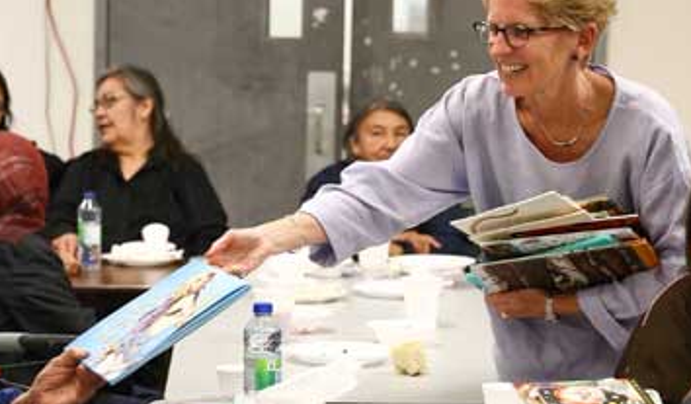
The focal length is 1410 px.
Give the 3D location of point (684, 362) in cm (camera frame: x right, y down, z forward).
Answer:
(62, 29, 262)

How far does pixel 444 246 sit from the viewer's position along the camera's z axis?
568cm

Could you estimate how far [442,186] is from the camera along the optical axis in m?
3.17

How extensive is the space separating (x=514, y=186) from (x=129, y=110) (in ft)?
10.4

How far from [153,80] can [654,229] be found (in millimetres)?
3439

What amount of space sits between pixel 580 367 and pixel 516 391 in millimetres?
407

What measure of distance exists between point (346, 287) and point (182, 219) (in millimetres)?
1375

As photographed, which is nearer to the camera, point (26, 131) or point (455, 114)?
point (455, 114)

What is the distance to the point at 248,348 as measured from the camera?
2.84 meters

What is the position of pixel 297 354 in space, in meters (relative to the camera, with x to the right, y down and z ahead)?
(-0.12, 0.37, 3.41)

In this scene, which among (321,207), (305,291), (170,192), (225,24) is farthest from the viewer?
(225,24)

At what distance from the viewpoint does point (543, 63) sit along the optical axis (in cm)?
280

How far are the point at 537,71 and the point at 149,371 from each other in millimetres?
1999

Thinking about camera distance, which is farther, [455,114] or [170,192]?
[170,192]

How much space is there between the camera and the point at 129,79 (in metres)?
5.86

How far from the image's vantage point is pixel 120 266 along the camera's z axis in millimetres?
5226

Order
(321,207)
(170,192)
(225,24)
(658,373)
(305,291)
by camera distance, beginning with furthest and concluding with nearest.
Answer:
(225,24) > (170,192) > (305,291) > (321,207) > (658,373)

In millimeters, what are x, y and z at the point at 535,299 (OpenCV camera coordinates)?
(384, 198, 2882)

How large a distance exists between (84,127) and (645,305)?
4.52 m

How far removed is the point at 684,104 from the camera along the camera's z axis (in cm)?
692

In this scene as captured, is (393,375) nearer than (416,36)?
Yes

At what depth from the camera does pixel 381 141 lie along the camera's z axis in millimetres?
5803

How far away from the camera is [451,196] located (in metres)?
3.21
